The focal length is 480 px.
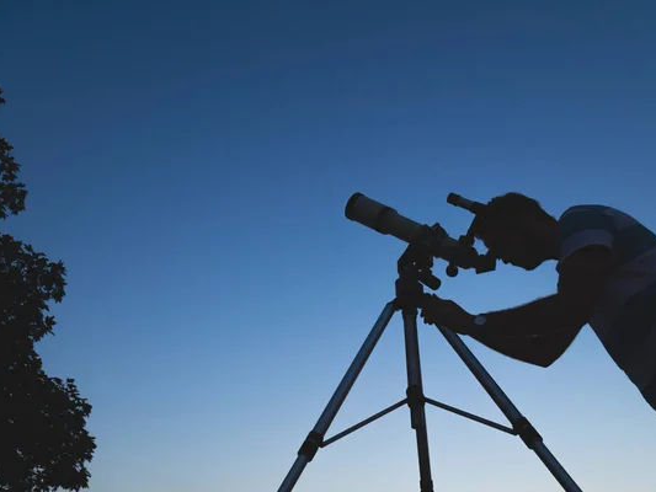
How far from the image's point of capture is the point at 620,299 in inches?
81.2

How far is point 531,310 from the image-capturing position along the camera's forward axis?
2446mm

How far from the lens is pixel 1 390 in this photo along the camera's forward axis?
11.4 m

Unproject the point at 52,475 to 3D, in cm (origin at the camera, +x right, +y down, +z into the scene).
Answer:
(-624, 520, 1115)

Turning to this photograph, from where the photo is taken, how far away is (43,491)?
37.0ft

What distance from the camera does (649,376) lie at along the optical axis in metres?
1.97

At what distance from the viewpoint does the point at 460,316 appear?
2790 millimetres

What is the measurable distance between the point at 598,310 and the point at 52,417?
41.1ft

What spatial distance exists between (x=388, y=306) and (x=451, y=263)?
2.06 ft

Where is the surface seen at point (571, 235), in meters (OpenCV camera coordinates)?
(1.10, -0.05, 2.14)

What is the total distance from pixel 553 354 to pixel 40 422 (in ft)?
39.7

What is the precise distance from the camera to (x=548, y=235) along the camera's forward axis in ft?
8.28

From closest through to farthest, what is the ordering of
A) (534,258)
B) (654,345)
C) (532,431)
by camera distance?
(654,345) < (534,258) < (532,431)

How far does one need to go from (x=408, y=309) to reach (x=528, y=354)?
1.41 m

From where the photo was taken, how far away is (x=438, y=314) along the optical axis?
116 inches

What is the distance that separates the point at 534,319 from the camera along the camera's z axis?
2406 mm

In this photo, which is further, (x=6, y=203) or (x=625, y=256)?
(x=6, y=203)

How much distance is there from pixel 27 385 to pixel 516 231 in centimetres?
1254

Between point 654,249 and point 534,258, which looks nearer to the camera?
point 654,249

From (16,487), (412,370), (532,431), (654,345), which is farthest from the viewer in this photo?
(16,487)

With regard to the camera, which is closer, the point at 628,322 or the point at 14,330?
the point at 628,322

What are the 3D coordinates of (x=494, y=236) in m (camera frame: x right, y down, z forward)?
(0.97, -0.05, 2.78)

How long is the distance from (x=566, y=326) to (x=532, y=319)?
18 centimetres
